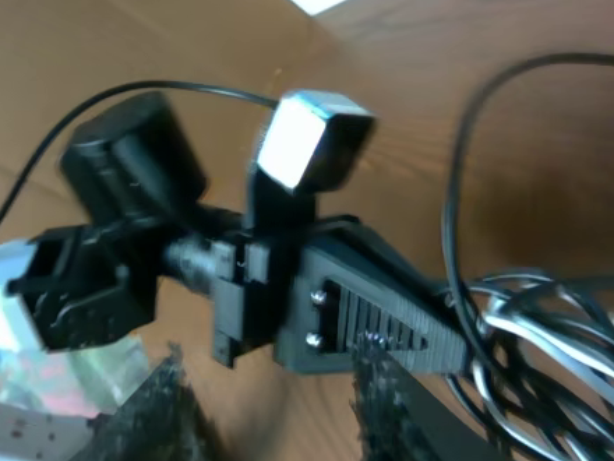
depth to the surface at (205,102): 94.2 cm
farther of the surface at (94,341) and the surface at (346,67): The surface at (346,67)
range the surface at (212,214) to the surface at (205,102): 74.2 cm
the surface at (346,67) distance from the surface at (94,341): 61.1 cm
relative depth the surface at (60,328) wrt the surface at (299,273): 4.8 cm
